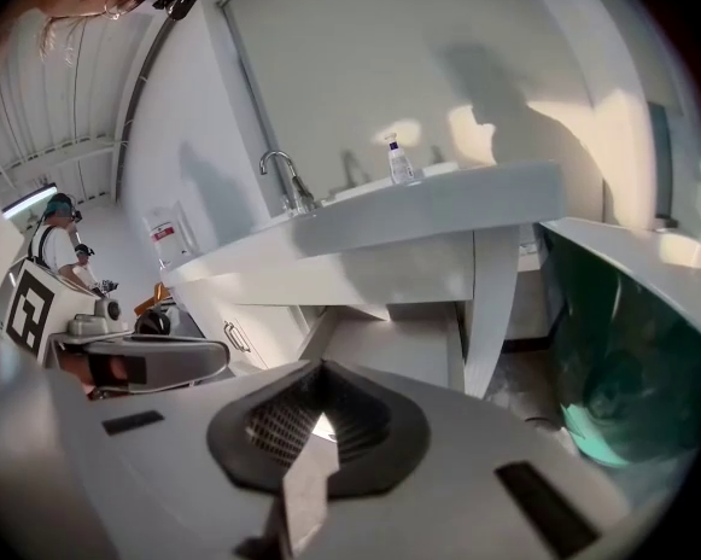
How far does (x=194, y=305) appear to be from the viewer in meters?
0.502

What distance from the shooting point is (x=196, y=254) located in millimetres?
1119

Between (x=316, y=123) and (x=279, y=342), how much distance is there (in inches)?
32.49

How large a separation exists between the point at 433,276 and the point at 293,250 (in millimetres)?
154

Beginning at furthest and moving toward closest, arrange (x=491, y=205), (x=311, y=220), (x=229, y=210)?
(x=229, y=210), (x=311, y=220), (x=491, y=205)

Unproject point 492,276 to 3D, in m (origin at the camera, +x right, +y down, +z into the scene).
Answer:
(0.148, -0.002, 0.166)

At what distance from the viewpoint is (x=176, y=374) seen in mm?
84

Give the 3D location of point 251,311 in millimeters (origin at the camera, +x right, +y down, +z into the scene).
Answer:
(-217, 72, 365)

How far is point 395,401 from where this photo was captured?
0.218 feet

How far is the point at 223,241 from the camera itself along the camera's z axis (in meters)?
0.937

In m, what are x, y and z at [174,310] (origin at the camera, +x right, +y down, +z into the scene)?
(-1.311, 0.244, 1.002)

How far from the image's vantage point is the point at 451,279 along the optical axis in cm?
18.5

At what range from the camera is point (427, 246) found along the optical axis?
0.176m

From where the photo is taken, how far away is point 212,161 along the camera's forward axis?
67.7 centimetres

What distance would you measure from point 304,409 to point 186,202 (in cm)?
147.2

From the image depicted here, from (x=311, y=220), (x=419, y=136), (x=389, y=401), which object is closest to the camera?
(x=389, y=401)

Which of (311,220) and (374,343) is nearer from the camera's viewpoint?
(311,220)

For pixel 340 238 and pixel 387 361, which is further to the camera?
pixel 387 361

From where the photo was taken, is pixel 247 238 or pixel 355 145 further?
pixel 355 145

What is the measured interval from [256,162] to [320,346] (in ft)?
2.658

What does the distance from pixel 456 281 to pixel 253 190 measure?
850 mm

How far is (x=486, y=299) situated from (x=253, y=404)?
226 mm

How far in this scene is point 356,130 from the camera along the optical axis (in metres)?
0.587
